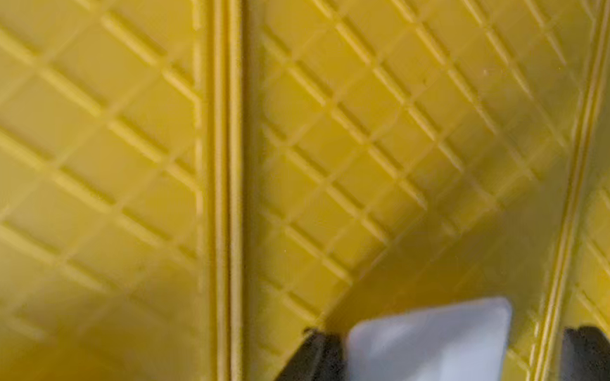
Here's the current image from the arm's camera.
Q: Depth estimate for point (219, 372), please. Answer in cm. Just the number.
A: 9.9
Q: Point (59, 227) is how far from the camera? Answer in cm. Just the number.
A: 8.5
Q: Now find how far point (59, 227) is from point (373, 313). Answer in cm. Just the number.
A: 5.4
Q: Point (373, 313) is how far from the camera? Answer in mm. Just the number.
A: 99
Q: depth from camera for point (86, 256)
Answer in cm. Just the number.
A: 8.7
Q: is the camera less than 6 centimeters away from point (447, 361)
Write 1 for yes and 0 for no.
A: 0
